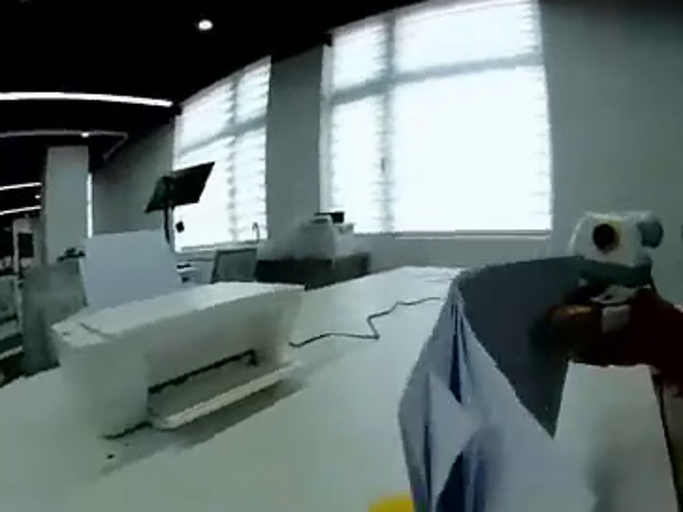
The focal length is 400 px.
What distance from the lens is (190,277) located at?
3190mm

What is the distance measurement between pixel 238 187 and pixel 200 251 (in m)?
0.862

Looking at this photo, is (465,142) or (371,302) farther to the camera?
(465,142)

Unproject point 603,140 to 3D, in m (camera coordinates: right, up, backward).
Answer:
(1.496, 0.753, -1.924)

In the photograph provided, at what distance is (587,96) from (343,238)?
183.2cm

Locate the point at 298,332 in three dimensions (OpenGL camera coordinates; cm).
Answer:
(-11.1, -18.4, -97.1)

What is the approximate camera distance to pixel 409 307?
3.730ft

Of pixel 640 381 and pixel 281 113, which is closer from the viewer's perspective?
pixel 640 381

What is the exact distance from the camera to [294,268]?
2778 millimetres

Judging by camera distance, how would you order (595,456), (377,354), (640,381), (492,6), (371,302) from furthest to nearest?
(492,6) > (371,302) > (377,354) > (640,381) > (595,456)

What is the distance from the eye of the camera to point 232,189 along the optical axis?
386.6cm

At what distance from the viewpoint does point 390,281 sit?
170.2 centimetres

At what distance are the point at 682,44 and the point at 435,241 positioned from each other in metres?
2.186

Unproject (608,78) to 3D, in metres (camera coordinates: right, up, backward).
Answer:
(1.531, 1.178, -1.860)

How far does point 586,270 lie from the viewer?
308 mm

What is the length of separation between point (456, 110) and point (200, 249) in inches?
117.82

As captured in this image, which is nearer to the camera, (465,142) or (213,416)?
(213,416)

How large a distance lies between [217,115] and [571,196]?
3.562m

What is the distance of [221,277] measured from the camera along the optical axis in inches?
110.09

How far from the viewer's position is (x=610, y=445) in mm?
315

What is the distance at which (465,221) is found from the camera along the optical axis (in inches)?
98.42

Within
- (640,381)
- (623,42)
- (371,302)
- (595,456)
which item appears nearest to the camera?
(595,456)

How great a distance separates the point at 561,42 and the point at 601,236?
2477 millimetres
